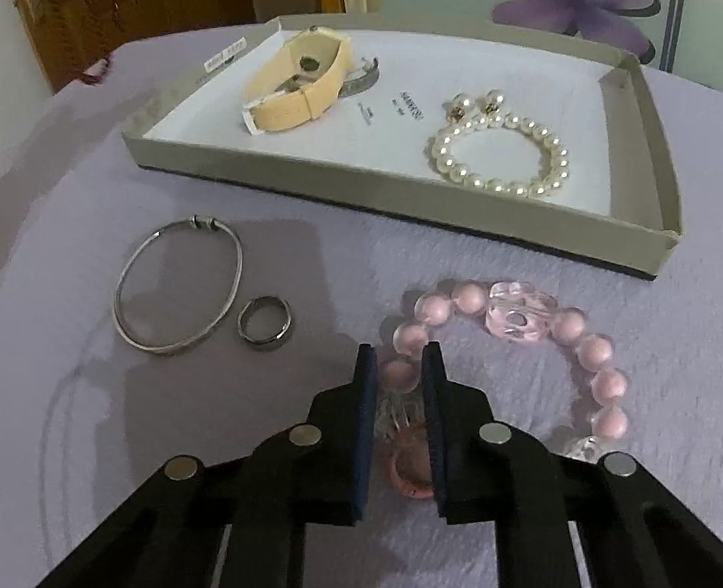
Input: Depth-wise, which is further back, the surface at [237, 264] or the surface at [200, 537]?
Output: The more distant is the surface at [237, 264].
Input: What depth does the camera see the surface at [524, 332] at?
Output: Roughly 12.5 cm from the viewpoint.
Input: What's the z-distance of the surface at [660, 453] from the camera?
Output: About 9.5 cm.
Input: How far away from the viewer does the surface at [512, 39] sit?
Output: The surface at [512, 39] sits about 22.4 cm away.
Input: I'd like the distance from the camera to the surface at [433, 66].
Output: I'd say 23.2 cm.
Input: Is the surface at [540, 139] out past 9.4 cm from the camera?
Output: yes
